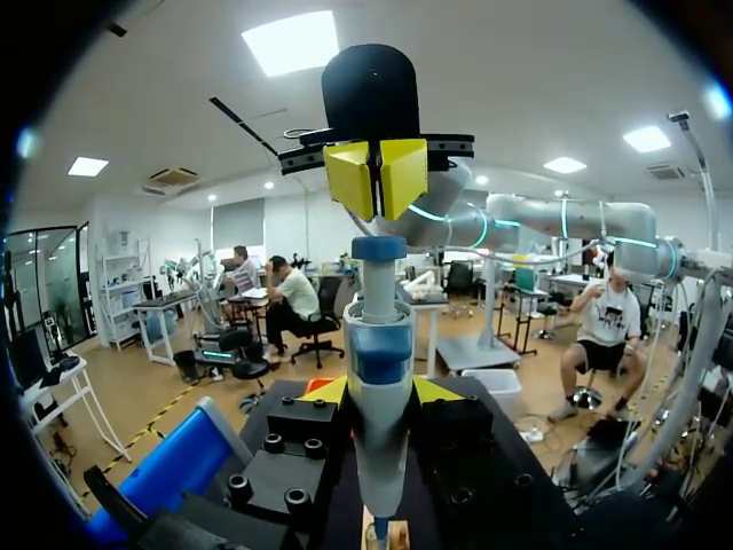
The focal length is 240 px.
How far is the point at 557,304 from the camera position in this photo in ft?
9.805

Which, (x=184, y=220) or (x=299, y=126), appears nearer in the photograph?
(x=299, y=126)

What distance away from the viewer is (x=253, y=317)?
2.920 meters

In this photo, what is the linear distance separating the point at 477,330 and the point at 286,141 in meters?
3.662

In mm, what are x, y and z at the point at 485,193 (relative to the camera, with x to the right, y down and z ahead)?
(2608, -2269, 5202)

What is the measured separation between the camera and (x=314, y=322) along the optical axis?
2407 millimetres

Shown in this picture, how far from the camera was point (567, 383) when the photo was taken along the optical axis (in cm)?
124.0

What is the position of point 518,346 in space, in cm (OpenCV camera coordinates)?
(171.3, 73.5, 255.1)

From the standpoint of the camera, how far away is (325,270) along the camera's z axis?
154.48 inches

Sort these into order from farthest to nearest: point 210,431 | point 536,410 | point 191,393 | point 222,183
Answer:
point 222,183 > point 191,393 > point 536,410 > point 210,431

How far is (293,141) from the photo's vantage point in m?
2.602

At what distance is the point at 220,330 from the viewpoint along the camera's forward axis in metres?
2.390

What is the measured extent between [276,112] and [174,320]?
3.823m

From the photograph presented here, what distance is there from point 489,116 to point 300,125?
2.103 m

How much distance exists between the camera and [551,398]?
1.484m

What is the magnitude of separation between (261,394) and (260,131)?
2714mm

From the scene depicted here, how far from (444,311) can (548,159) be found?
129.04 inches

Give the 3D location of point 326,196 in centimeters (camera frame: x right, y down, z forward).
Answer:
(-112.4, -199.4, 506.2)

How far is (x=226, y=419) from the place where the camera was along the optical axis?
22.0 centimetres

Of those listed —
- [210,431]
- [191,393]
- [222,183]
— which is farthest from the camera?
[222,183]

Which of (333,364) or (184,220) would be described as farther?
(184,220)

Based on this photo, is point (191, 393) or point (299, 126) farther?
point (299, 126)

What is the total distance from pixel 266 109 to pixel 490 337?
10.783 feet
